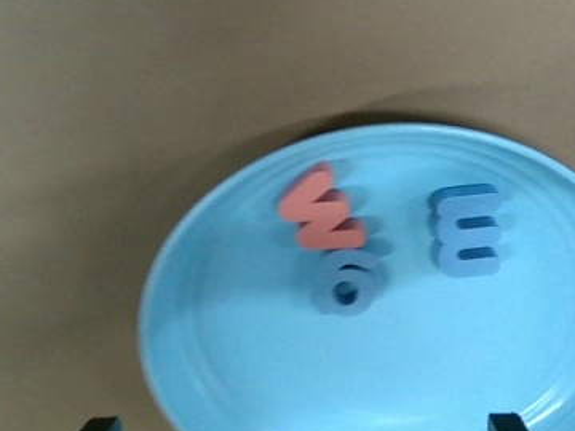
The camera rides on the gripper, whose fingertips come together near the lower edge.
**Find: distance between gripper tips and the blue plate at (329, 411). (in cm)**
approx. 12.6 cm

